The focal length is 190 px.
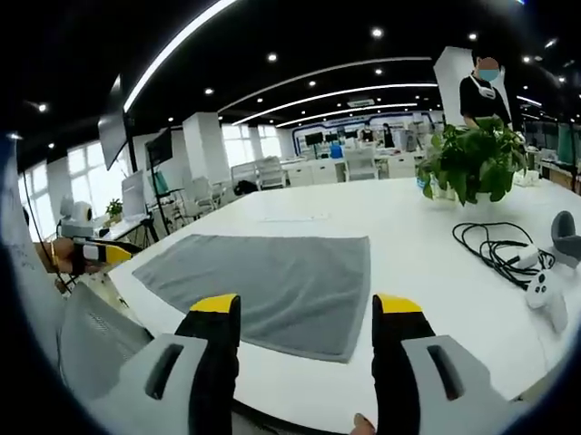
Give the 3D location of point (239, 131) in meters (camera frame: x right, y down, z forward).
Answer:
(-2.065, -2.647, 5.787)

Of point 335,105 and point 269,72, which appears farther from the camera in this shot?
point 335,105

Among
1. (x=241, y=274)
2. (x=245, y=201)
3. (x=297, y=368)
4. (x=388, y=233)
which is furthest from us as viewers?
(x=245, y=201)

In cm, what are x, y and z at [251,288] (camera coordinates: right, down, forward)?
(-10.1, 15.8, 36.1)

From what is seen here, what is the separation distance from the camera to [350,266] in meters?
0.377

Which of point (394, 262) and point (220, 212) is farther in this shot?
point (220, 212)

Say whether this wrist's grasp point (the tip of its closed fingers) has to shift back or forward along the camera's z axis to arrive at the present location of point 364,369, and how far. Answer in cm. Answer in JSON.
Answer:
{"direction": "forward", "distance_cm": 3.5}

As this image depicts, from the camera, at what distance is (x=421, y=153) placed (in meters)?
2.433

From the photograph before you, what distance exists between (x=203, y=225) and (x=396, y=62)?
4.850 metres

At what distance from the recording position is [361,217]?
61.0cm

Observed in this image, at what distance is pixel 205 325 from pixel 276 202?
0.947 m

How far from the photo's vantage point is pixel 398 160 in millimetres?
2452

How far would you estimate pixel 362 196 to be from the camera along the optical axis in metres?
0.847

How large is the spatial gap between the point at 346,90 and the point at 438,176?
17.179 feet

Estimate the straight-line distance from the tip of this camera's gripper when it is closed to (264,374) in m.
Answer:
0.171

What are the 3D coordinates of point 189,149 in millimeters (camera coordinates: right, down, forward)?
(-2874, -1577, 4160)

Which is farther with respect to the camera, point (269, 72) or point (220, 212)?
point (269, 72)

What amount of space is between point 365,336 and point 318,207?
0.616m

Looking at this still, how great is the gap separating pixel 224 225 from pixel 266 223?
21.8 centimetres

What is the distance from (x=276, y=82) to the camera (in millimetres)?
3701

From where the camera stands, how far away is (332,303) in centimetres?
29.0

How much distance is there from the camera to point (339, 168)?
294.8 cm

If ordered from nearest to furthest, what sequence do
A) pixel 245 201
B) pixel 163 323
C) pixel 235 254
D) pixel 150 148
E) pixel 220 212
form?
pixel 163 323 → pixel 235 254 → pixel 220 212 → pixel 245 201 → pixel 150 148

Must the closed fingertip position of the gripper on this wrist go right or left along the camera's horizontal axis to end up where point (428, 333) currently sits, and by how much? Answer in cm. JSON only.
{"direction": "right", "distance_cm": 4.2}

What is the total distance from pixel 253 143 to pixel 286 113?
1.496 metres

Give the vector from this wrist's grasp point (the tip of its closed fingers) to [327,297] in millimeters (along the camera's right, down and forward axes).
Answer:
(33, 93, 177)

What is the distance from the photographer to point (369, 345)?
19.6cm
